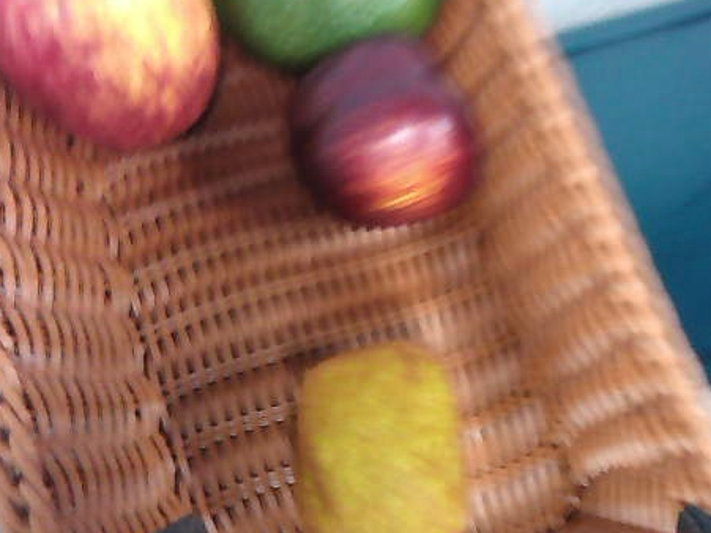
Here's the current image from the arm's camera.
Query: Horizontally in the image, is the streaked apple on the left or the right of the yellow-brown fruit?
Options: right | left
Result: left
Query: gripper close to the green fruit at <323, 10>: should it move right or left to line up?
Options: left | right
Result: left
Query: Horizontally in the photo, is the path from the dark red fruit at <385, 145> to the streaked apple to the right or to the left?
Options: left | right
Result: left
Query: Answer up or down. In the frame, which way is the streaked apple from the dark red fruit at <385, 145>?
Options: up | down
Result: up
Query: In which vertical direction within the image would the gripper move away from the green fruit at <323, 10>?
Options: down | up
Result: down
